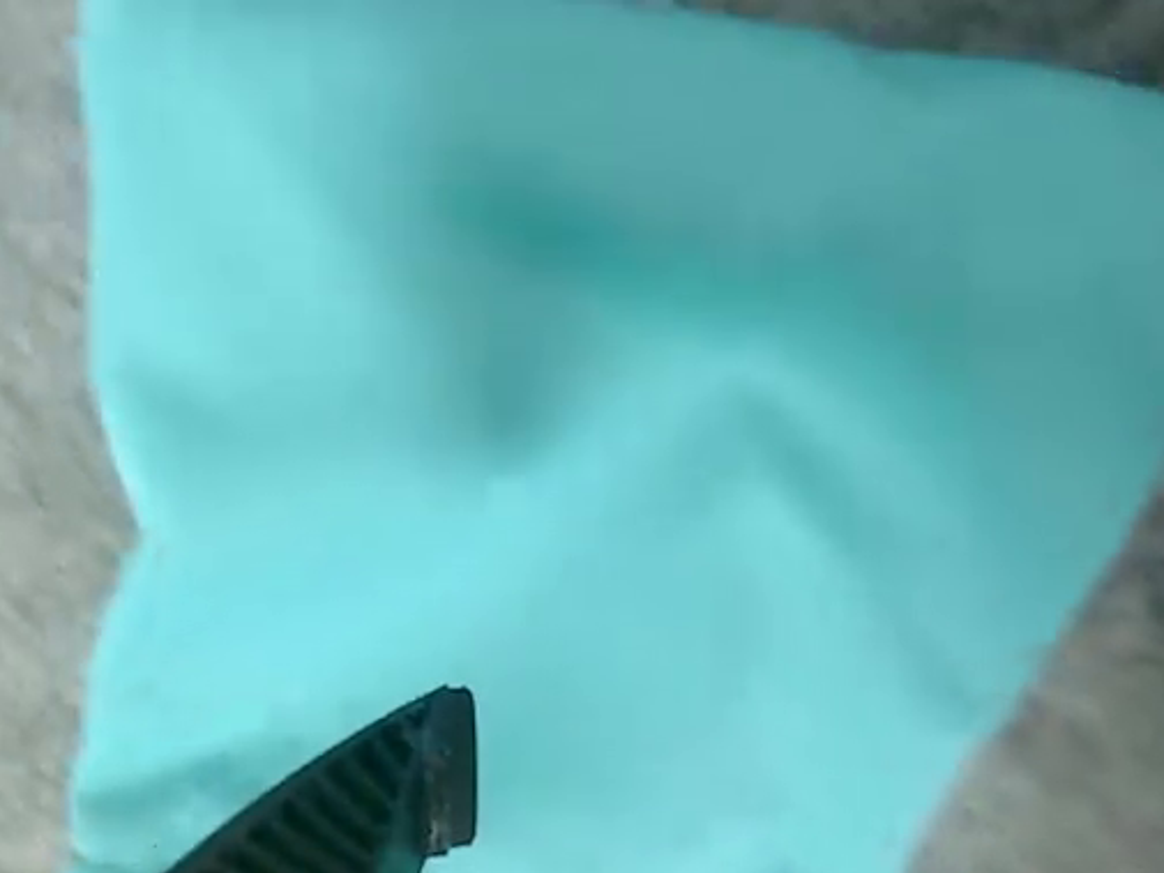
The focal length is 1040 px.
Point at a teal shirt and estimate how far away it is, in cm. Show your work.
Location: (595, 459)
Edges: (138, 531), (1113, 555)
Size in the image = √((1113 - 138)² + (555 - 531)²) = 975 px
True size ≈ 16.6 cm
Depth = focal length × true size / size in the image = 1040 × 16.6 / 975 = 17.7 cm
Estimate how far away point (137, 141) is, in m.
0.162
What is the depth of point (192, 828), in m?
0.206
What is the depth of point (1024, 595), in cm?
17.5
